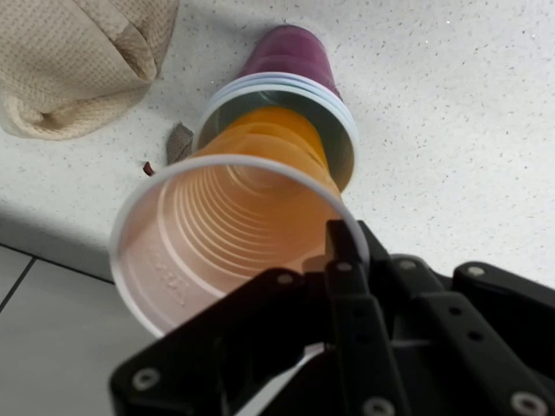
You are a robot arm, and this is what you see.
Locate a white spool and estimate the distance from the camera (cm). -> There isn't a white spool in this view.
the orange cup located at (222, 242) further from lens than point (31, 203)
(Y/N) -> N.
I need to know: is point (358, 92) nearer the camera than point (371, 329) is? (Y/N) -> N.
does point (222, 65) sit further than 80cm away from the lens
(Y/N) -> N.
